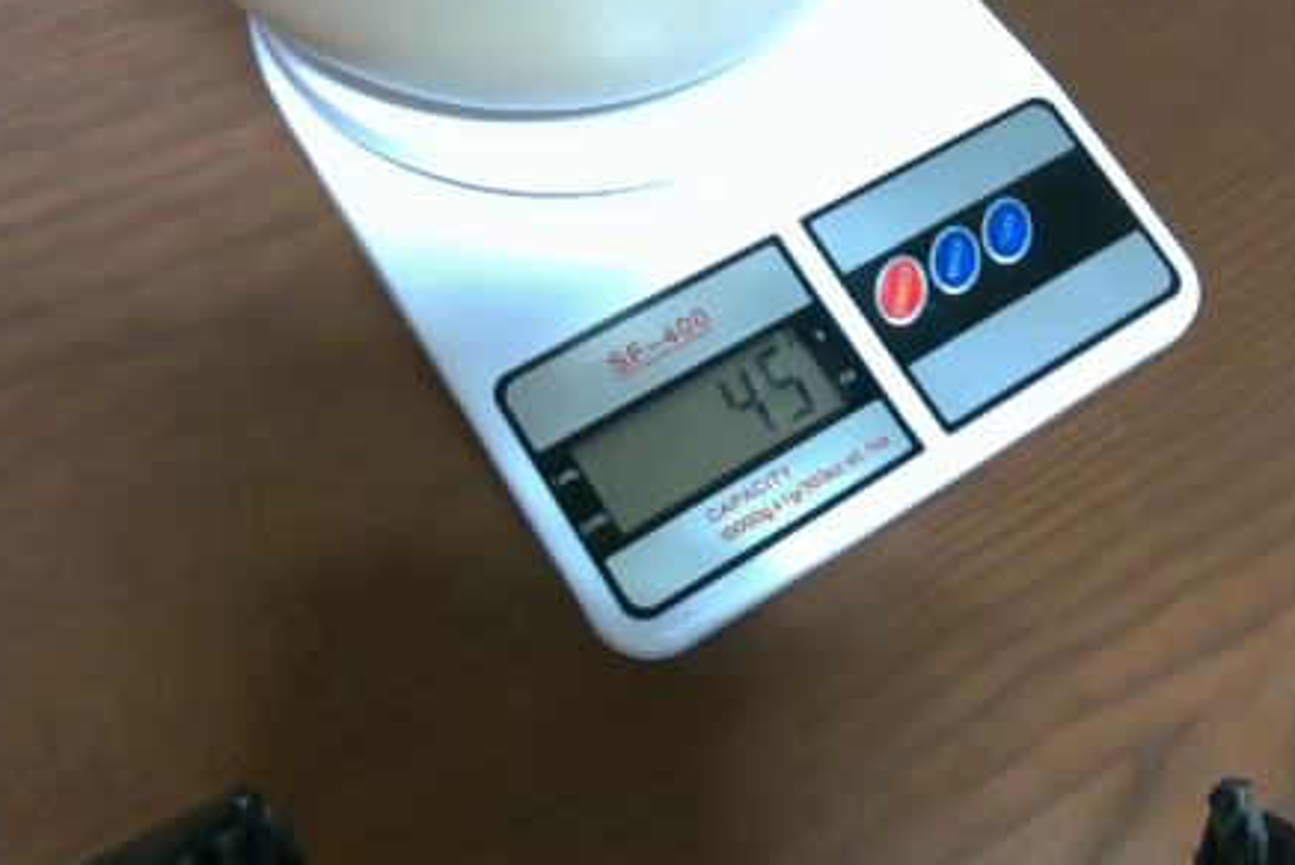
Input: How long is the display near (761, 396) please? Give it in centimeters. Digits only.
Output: 5.1
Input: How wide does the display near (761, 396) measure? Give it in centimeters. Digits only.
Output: 1.9
